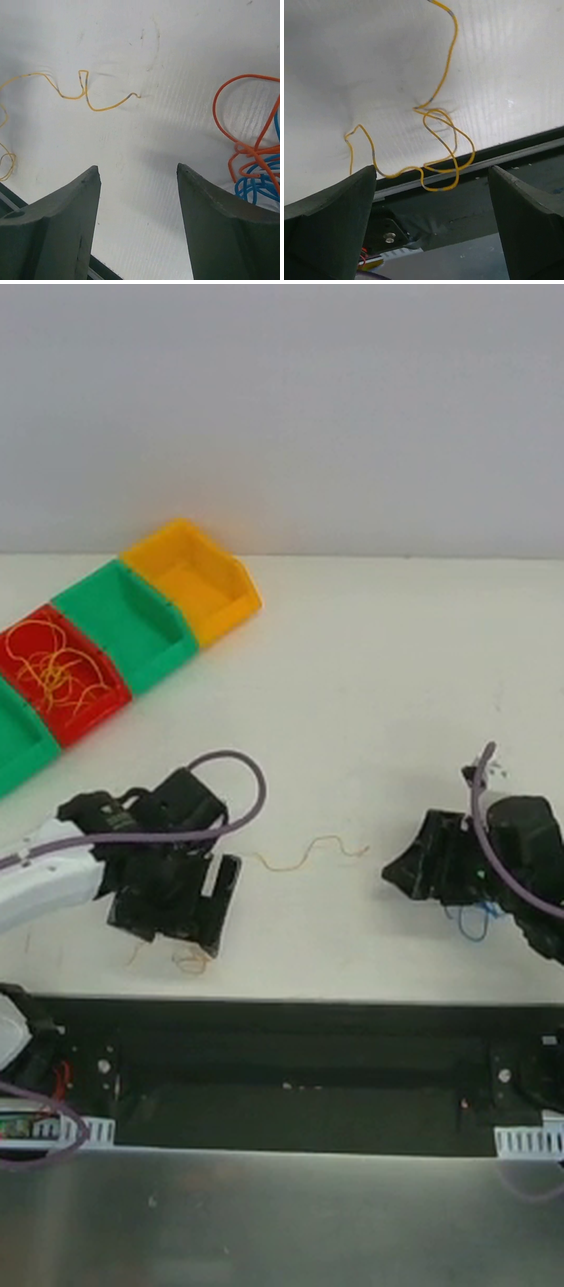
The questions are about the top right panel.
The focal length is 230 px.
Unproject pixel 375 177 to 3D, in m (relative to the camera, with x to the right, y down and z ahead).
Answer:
(-0.032, 0.024, 0.152)

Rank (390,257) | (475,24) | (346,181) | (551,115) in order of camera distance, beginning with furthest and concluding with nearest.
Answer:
(390,257), (551,115), (475,24), (346,181)

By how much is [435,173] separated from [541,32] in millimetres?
141

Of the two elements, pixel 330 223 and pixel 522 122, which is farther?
pixel 522 122

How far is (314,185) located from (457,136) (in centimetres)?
13.7

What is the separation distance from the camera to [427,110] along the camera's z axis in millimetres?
169

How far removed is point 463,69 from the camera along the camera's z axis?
15.1 centimetres

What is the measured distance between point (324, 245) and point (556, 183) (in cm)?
25.1

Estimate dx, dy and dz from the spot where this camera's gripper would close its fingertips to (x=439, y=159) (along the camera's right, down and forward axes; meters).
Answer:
(0.010, -0.001, 0.059)

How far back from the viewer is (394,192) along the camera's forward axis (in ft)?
0.767

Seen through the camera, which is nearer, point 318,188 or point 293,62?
point 293,62

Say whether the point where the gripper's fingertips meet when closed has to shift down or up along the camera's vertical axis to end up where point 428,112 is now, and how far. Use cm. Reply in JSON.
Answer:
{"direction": "up", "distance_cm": 4.0}

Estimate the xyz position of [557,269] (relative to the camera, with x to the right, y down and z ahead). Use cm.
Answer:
(4.1, 4.0, 6.7)

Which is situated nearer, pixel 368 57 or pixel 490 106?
pixel 368 57

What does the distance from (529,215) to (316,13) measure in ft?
0.457

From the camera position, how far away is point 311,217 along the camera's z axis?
74mm

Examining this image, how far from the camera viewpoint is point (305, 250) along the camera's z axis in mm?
70

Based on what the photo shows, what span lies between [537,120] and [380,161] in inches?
5.47

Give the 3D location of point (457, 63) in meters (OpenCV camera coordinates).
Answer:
(0.022, -0.050, 0.148)

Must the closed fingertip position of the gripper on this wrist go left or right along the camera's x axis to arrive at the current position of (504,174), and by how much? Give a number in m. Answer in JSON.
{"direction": "right", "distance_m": 0.038}

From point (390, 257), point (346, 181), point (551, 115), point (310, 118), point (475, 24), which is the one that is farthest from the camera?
point (390, 257)

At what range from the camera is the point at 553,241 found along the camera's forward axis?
67 mm

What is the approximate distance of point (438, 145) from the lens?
196 millimetres

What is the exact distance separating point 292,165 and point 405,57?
0.425 ft

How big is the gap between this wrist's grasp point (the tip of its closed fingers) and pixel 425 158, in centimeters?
5.6

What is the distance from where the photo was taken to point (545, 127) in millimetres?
197

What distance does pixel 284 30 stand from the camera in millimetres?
125
